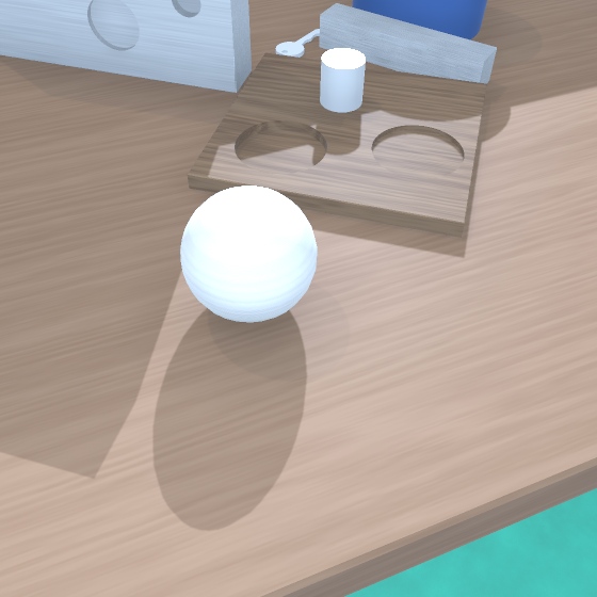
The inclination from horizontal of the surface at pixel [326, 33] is 90 degrees.
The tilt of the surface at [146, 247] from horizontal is 0 degrees.
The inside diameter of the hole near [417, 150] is 5.0 cm.
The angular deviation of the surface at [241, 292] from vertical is 13 degrees.
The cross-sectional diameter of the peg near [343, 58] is 2.5 cm.
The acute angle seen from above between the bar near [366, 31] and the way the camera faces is 58 degrees.
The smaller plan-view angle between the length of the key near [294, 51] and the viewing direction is 27 degrees.
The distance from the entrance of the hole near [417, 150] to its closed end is 0.3 cm.
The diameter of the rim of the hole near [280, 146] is 5.1 cm.
